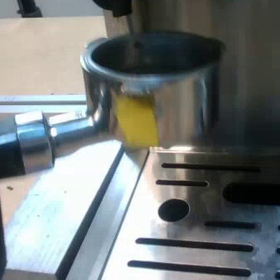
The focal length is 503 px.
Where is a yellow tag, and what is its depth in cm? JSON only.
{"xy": [136, 119], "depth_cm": 20.6}
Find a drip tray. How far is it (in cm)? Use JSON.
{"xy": [262, 235], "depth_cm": 27.7}
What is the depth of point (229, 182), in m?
0.315
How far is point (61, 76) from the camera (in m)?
0.587
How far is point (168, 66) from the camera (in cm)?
24.4
